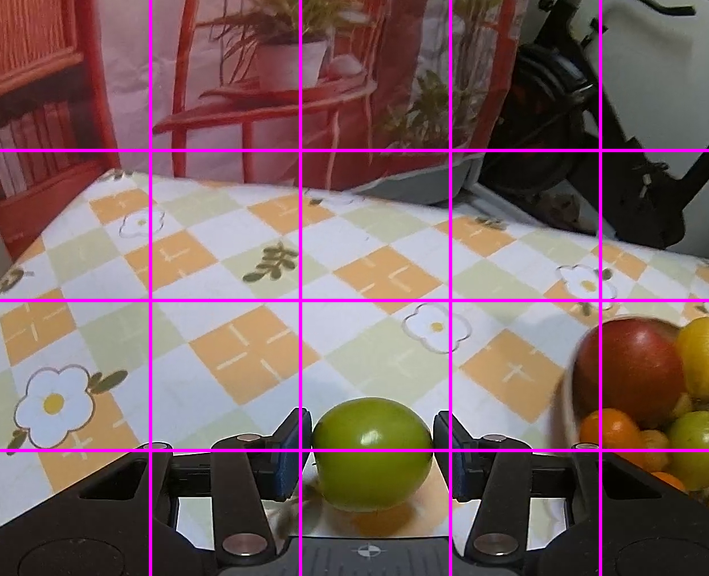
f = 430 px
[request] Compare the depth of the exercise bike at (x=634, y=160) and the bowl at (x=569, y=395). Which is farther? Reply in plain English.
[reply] Probably the exercise bike.
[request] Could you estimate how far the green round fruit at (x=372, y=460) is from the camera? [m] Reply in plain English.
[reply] About 0.137 meters.
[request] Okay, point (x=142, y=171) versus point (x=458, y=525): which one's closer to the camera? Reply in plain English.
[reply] Point (x=458, y=525) is closer.
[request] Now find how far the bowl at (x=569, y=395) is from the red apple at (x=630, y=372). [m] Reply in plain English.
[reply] It comes to 0.036 meters.
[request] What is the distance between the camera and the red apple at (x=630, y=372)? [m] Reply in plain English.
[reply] 0.182 meters.
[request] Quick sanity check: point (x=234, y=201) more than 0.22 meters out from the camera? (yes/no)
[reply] yes
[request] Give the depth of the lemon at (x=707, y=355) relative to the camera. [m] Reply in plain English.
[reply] It's about 0.201 meters away.
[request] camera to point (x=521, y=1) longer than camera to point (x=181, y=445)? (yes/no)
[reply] yes
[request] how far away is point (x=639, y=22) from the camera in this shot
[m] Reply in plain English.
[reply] Roughly 0.935 meters from the viewpoint.
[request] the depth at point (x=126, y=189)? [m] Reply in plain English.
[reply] 0.362 meters, roughly.
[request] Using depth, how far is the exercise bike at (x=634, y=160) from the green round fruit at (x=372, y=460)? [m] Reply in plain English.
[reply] Around 1.101 meters, point to point.
